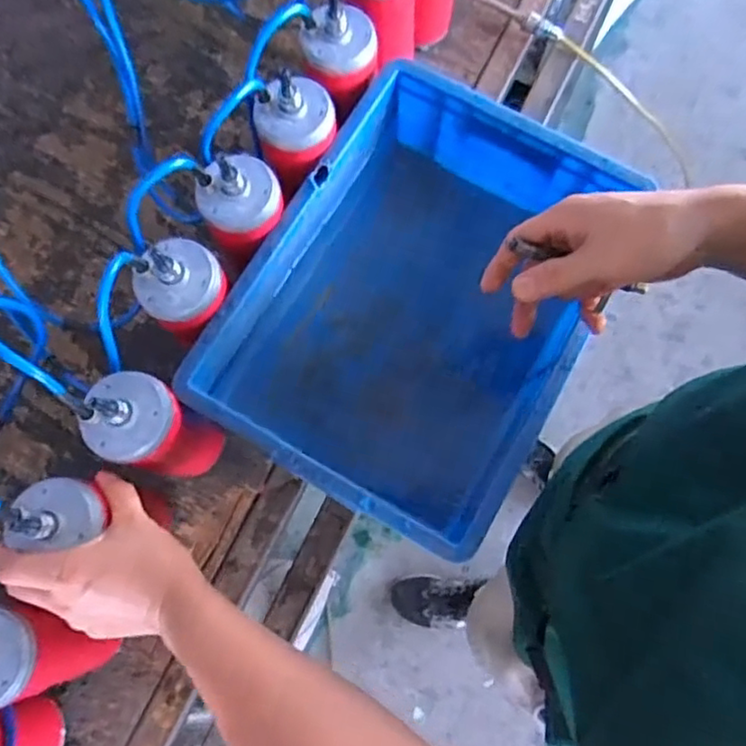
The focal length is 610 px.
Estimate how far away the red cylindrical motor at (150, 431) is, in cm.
55.3
